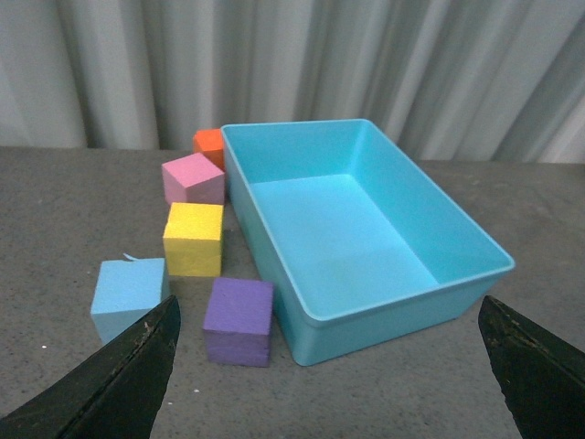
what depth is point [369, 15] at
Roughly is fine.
~55 cm.

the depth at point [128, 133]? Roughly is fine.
~58 cm.

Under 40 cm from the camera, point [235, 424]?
Yes.

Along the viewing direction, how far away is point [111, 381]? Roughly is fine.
~7 cm.

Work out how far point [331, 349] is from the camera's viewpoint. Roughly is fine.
~33 cm.

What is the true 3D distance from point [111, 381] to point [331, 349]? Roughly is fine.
~29 cm.

